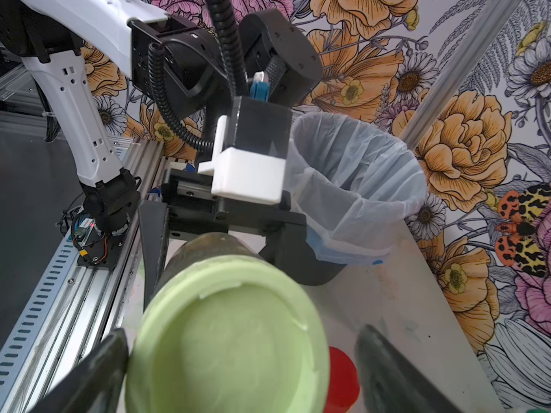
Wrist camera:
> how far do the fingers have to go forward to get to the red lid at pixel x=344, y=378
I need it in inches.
5.7 in
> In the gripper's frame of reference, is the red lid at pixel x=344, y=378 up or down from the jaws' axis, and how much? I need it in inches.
down: 10.9 in
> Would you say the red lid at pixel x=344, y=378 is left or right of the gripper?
right
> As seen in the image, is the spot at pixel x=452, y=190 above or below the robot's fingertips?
above
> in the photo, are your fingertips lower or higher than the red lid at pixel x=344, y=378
higher
